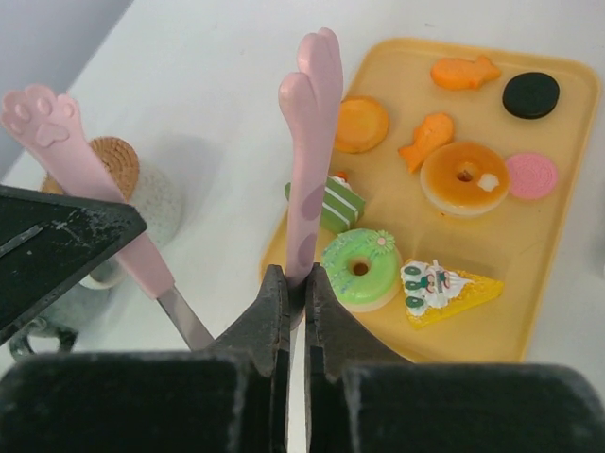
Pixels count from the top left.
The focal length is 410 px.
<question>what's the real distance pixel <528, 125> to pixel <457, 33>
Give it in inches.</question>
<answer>Approximately 5.4 inches</answer>
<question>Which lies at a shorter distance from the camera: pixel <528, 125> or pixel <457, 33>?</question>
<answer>Pixel <528, 125></answer>
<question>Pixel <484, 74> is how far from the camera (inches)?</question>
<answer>Approximately 15.2 inches</answer>
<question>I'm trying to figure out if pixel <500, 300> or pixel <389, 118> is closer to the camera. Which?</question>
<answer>Pixel <500, 300></answer>
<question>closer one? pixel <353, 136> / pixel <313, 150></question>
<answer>Pixel <313, 150></answer>
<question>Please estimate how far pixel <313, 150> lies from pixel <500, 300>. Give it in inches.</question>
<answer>Approximately 10.6 inches</answer>
